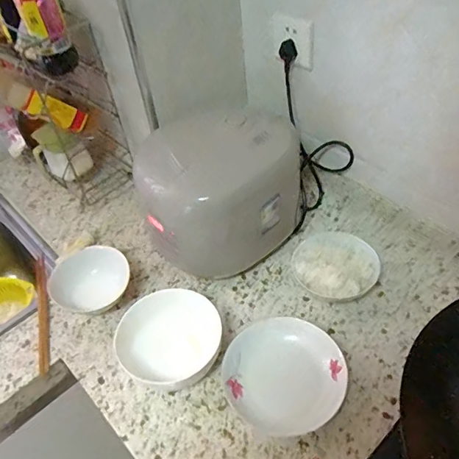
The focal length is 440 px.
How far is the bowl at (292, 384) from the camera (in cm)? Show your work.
Endpoints: (221, 376), (348, 376)
Actual span ≈ 18.0 cm
Span in pixels = 348 - 221 = 127 px
Distance = focal length * actual span / span in pixels = 440 * 18.0 / 127 = 62.4 cm
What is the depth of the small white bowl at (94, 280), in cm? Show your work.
Endpoints: (48, 279), (130, 279)
Actual span ≈ 14.1 cm
Span in pixels = 130 - 48 = 82 px
Distance = focal length * actual span / span in pixels = 440 * 14.1 / 82 = 75.7 cm
